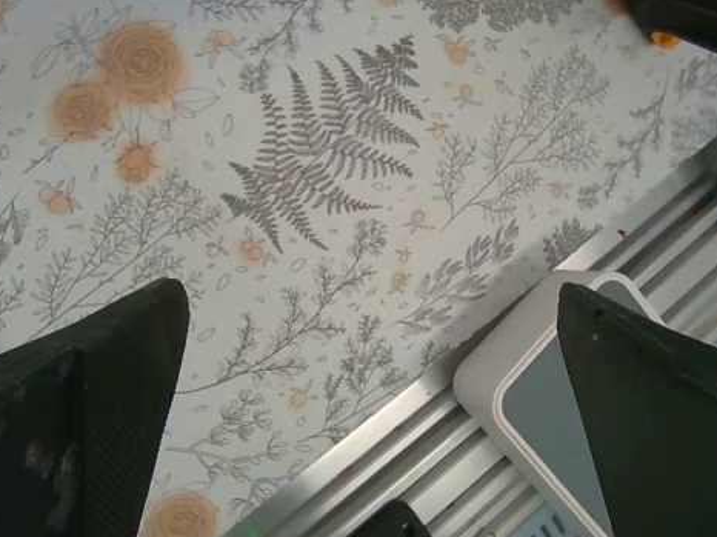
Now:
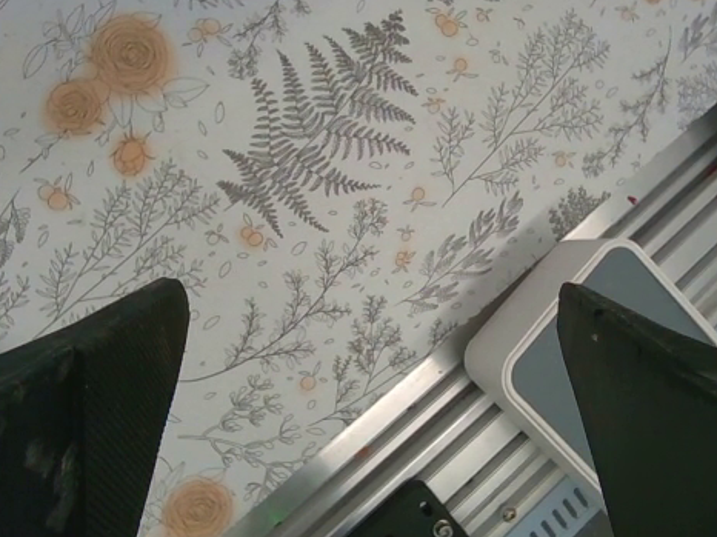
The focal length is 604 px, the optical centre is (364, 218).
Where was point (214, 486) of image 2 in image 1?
[198, 501]
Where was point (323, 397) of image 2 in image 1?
[313, 415]
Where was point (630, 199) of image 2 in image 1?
[620, 232]
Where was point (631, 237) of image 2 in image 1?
[620, 270]
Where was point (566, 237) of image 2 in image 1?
[558, 267]
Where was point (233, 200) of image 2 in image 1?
[235, 213]
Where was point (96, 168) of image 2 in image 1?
[99, 173]
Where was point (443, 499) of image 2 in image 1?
[425, 521]
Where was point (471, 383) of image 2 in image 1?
[458, 406]
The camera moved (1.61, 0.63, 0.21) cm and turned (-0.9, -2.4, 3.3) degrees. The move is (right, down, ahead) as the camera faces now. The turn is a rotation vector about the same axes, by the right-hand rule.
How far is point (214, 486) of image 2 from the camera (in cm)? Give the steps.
In image 1: (198, 501)
Lens distortion: small
Corrected for the turn = (198, 501) rotated by (0.9, 2.4, -3.3) degrees = (242, 495)
Shift in x = 242 − 214 = 28 px
Pixels from centre = 242 − 364 = -122 px
Depth = (focal length × move right − pixels from centre × move ahead) ÷ shift = (604 × 1.61 − (-122) × 0.21) ÷ 28 = (972.44 − (-25.62)) ÷ 28 = 998.06 ÷ 28 = 35.6 cm
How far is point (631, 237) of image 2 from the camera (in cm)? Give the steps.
In image 1: (620, 270)
Lens distortion: small
Corrected for the turn = (620, 270) rotated by (0.9, 2.4, -3.3) degrees = (652, 246)
Shift in x = 652 − 631 = 21 px
Pixels from centre = 652 − 364 = 288 px
Depth = (focal length × move right − pixels from centre × move ahead) ÷ shift = (604 × 1.61 − 288 × 0.21) ÷ 21 = (972.44 − 60.48) ÷ 21 = 911.96 ÷ 21 = 43.4 cm
